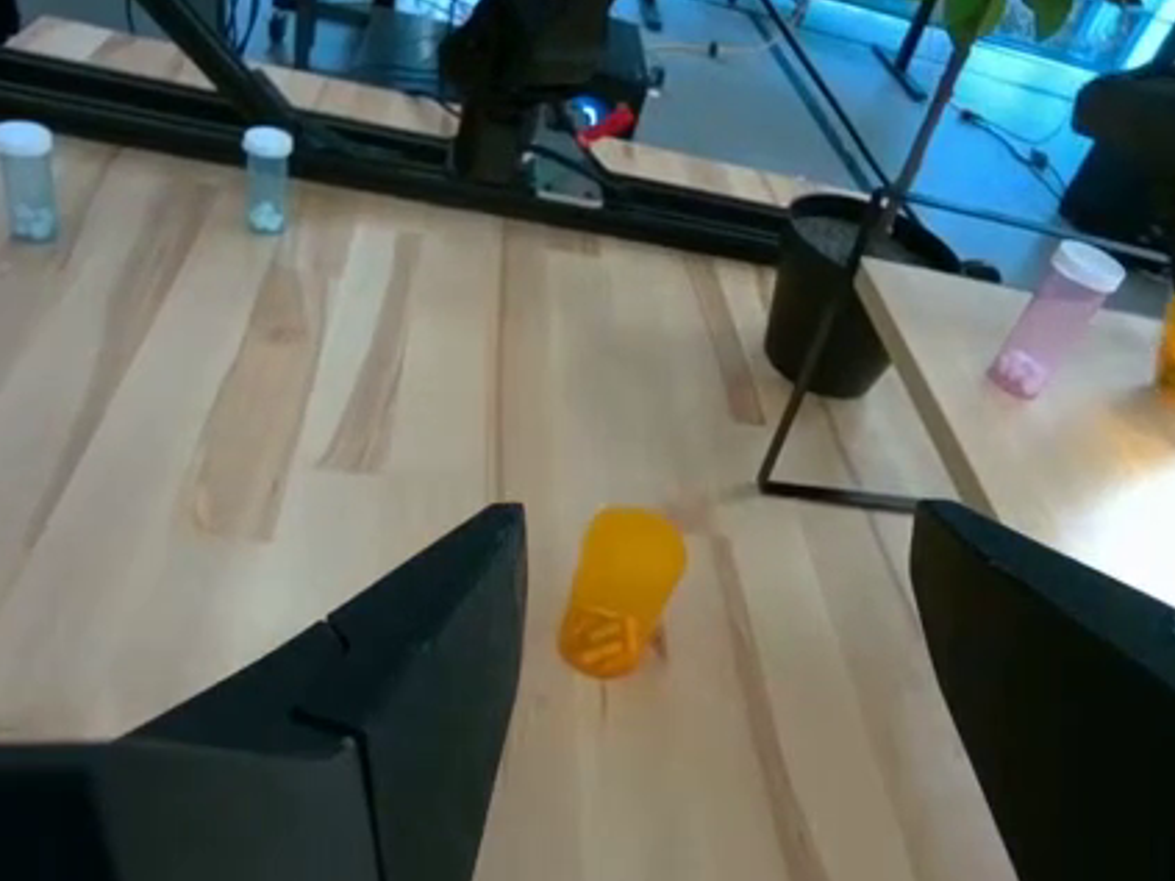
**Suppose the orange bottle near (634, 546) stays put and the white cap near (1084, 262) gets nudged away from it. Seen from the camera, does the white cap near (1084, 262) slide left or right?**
right

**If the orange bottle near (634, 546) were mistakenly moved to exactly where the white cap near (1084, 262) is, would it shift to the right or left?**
right

